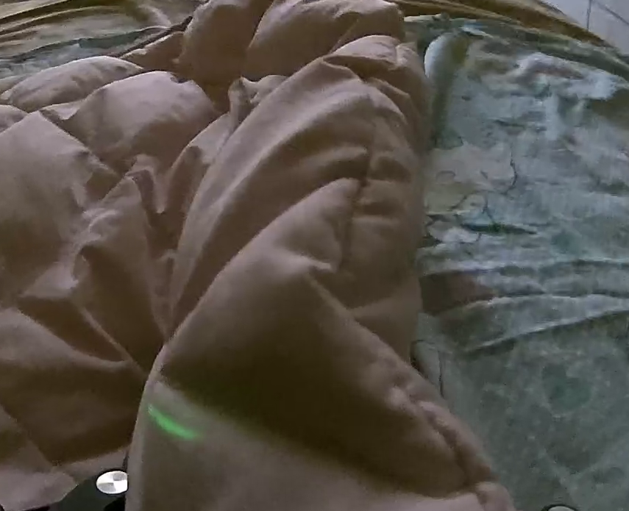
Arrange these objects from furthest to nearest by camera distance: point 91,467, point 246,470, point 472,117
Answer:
1. point 472,117
2. point 91,467
3. point 246,470

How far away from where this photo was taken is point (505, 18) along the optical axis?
0.479m

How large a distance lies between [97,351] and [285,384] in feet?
0.173

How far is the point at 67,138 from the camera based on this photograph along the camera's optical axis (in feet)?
0.432

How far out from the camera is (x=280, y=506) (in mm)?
58

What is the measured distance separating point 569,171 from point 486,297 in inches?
5.95

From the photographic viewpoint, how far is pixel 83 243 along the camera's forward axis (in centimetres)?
10.9

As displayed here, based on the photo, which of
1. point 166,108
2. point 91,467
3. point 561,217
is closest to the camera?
point 91,467

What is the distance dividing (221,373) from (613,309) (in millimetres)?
218

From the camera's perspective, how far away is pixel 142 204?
11.8 cm

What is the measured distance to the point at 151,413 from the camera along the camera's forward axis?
0.070 metres

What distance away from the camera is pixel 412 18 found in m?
0.387

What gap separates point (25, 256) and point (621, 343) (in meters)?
0.254

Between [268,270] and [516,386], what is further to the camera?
[516,386]

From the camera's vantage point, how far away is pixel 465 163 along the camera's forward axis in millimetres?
268

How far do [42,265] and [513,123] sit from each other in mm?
321

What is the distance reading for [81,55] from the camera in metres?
0.383

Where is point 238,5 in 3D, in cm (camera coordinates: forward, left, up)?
(17.3, 3.0, 11.0)

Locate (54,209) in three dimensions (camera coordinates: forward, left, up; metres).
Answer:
(0.114, 0.074, 0.014)

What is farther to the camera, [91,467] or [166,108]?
[166,108]

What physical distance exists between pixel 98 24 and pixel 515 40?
0.473 m

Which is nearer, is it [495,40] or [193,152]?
[193,152]

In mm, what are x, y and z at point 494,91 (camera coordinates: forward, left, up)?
(341, -153, 138)
